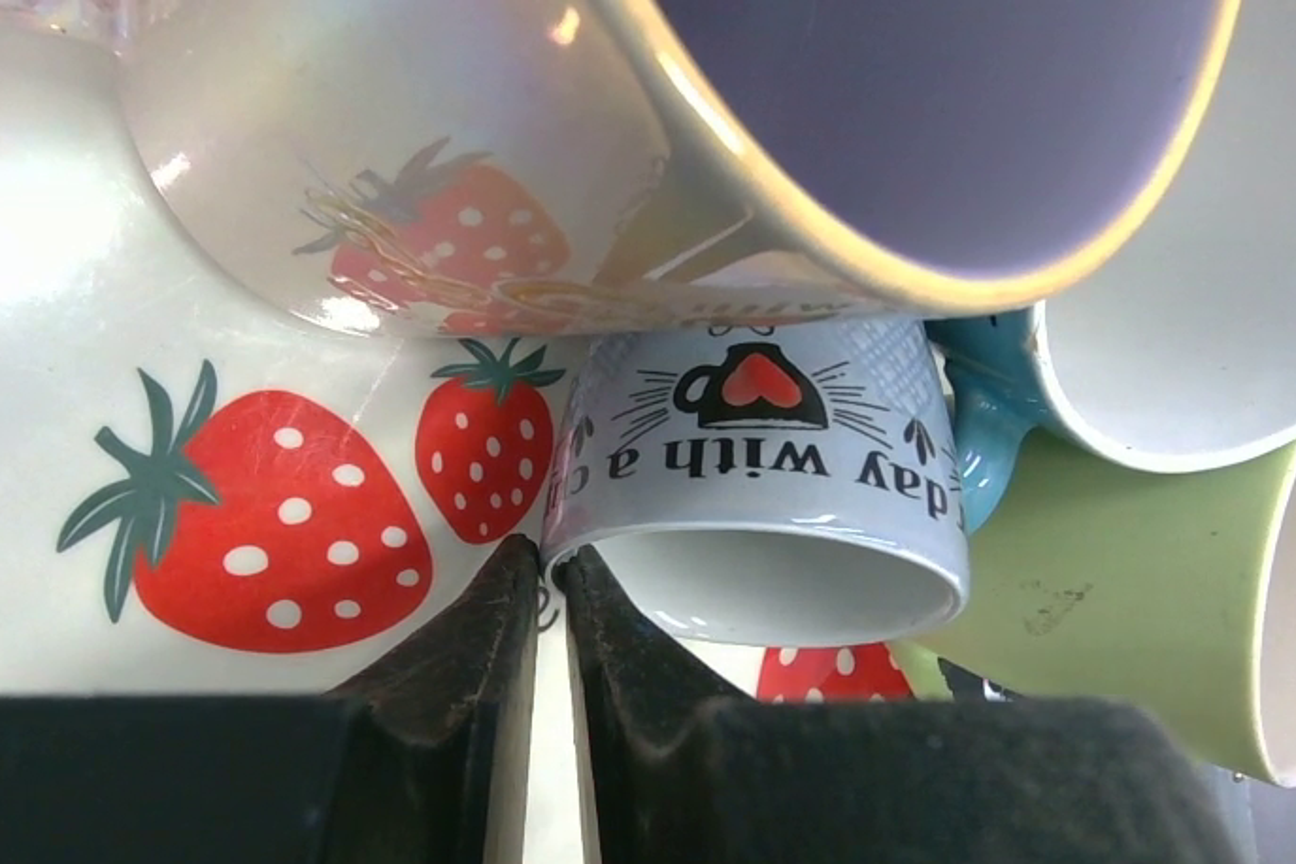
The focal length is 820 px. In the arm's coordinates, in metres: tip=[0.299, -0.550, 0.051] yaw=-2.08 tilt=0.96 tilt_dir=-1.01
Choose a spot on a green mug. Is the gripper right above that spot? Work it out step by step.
Green mug: at (1174, 589)
Where the gripper would land: (482, 538)
Gap right in the image ~ 0.093 m
Gap up in the image ~ -0.005 m
Image right, in the arm's axes = (cos(yaw), sin(yaw)) = (cos(-2.08), sin(-2.08)) = (-0.487, -0.873)
Image up, in the arm's axes = (-sin(yaw), cos(yaw)) = (0.873, -0.487)
Move = gap right * image right + gap up * image up = 0.093 * (-0.487, -0.873) + (-0.005) * (0.873, -0.487) = (-0.050, -0.079) m
Target = tip + move = (0.299, -0.550) + (-0.050, -0.079) = (0.249, -0.629) m
Distance to move = sqrt((-0.050)**2 + (-0.079)**2) = 0.093 m
Lined up (within 0.02 m)? 0.093 >= 0.02, so no
